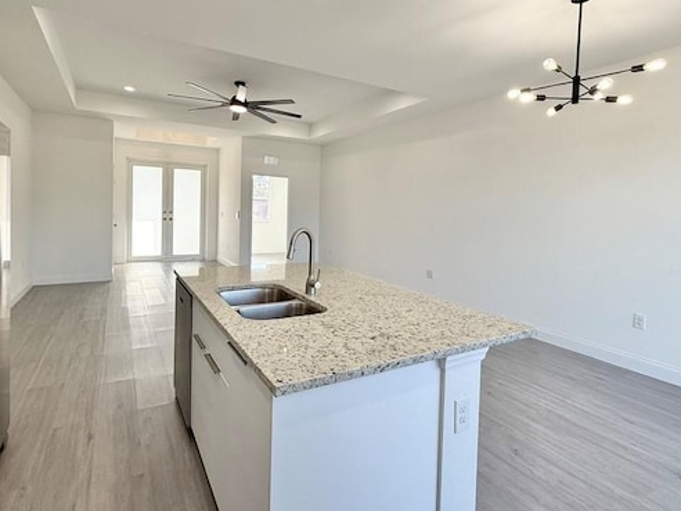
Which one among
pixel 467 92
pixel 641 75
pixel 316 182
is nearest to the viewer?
pixel 641 75

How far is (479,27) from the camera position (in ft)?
9.90

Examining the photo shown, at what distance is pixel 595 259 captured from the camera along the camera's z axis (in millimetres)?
3785

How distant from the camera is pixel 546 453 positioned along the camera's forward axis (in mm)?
2274

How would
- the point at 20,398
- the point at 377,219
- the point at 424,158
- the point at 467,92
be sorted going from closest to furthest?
the point at 20,398
the point at 467,92
the point at 424,158
the point at 377,219

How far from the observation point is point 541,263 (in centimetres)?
426

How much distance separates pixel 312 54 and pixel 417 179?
275 cm

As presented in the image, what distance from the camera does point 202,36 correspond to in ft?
10.7

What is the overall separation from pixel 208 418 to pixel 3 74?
4743 mm

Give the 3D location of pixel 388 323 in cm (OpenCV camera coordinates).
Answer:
(19, 27, 161)

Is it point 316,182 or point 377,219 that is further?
point 316,182

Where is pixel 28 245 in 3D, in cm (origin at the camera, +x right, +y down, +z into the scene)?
(-455, -15, 594)

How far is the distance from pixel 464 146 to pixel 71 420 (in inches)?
189

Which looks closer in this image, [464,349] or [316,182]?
[464,349]

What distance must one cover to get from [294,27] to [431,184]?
313 cm

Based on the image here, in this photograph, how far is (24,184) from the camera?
5.57 meters

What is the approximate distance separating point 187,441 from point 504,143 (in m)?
4.27

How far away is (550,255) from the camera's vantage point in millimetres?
4173

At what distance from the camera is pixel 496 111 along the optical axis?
4686mm

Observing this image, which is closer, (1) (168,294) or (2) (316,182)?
(1) (168,294)

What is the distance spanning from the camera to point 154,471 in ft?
6.71

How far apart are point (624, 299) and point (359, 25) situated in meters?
3.25

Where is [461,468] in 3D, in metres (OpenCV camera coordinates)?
(0.43, 0.75, 1.44)
